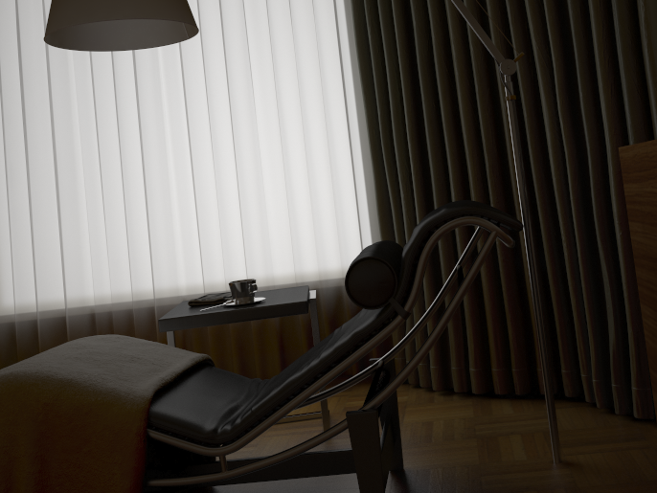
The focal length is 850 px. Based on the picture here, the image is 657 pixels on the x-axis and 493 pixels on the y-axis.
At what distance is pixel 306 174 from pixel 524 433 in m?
1.60

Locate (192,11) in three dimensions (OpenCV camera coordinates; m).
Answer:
(-0.65, -1.12, 3.96)

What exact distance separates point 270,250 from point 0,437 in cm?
190

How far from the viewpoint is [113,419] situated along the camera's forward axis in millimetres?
2171

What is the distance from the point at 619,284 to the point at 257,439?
4.69 feet

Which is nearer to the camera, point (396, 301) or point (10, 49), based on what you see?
point (396, 301)

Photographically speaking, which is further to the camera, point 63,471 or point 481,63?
point 481,63

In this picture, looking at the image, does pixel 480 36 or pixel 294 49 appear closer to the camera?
pixel 480 36

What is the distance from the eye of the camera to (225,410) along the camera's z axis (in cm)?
234

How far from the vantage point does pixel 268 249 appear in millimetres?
3960

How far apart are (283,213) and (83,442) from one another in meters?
1.94

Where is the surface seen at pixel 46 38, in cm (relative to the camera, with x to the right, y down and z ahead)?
(-84, -62, 250)

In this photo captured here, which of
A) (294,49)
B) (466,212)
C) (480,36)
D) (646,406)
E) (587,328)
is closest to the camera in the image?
(466,212)

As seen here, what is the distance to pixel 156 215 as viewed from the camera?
4.03 meters

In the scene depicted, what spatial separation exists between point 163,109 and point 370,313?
211cm

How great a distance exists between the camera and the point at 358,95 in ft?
12.7

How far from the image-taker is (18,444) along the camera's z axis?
7.19 ft

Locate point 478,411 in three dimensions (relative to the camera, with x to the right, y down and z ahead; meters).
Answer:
(0.56, 0.61, 3.25)

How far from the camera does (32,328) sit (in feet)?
13.7

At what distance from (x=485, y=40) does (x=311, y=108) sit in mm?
1517

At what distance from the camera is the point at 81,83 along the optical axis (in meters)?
4.04

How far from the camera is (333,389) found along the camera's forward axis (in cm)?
269

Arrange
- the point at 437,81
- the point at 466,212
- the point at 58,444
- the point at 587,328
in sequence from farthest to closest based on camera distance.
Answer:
the point at 437,81, the point at 587,328, the point at 58,444, the point at 466,212
